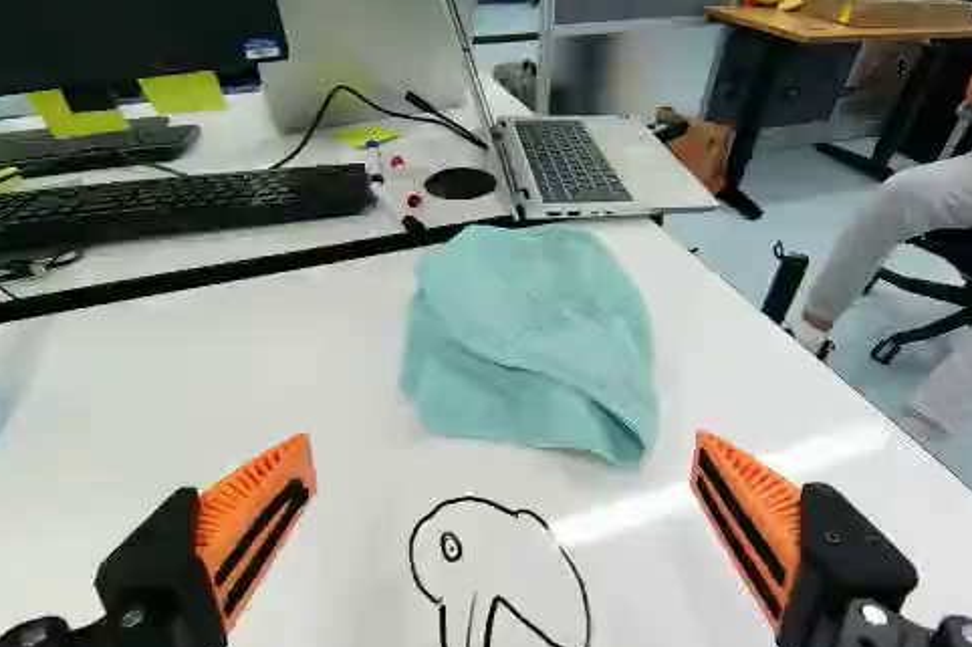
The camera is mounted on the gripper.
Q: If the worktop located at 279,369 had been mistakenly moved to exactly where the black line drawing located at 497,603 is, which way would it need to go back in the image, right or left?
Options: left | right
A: left
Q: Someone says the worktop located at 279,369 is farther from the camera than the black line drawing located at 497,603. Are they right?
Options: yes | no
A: yes
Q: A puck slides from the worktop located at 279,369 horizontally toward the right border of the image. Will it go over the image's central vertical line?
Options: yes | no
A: yes
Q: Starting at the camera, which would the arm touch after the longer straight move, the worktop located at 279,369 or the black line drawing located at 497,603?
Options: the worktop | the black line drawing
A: the worktop
